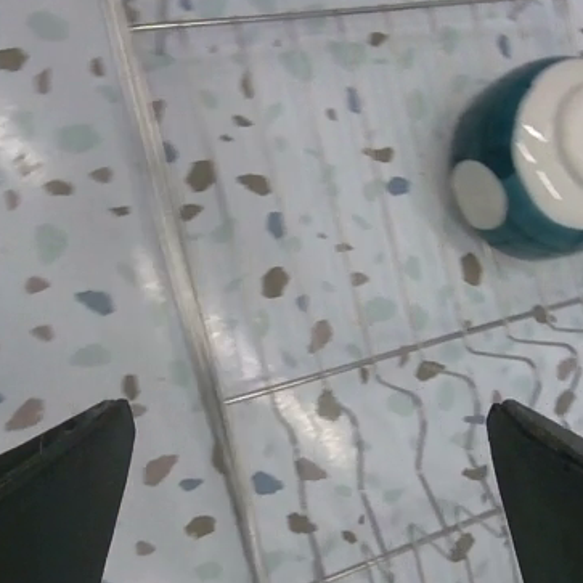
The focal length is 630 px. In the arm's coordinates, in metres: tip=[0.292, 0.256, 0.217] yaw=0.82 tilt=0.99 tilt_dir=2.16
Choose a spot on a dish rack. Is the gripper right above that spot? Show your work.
Dish rack: pixel (297, 93)
Where the gripper would land: (187, 396)
Offset right in the picture ≈ 0.059 m
Offset up in the picture ≈ 0.174 m
Picture right, in the arm's axes = (cos(yaw), sin(yaw)) = (cos(0.82), sin(0.82)) = (0.682, 0.731)
Picture up, in the arm's axes = (-sin(yaw), cos(yaw)) = (-0.731, 0.682)
Move = offset right × picture right + offset up × picture up = 0.059 × (0.682, 0.731) + 0.174 × (-0.731, 0.682) = (-0.087, 0.162) m
New position = tip + move = (0.292, 0.256) + (-0.087, 0.162) = (0.205, 0.418) m
Length of the move = √((-0.087)² + 0.162²) = 0.184 m
Lined up (within 0.02 m)? 0.184 ≥ 0.02, so no
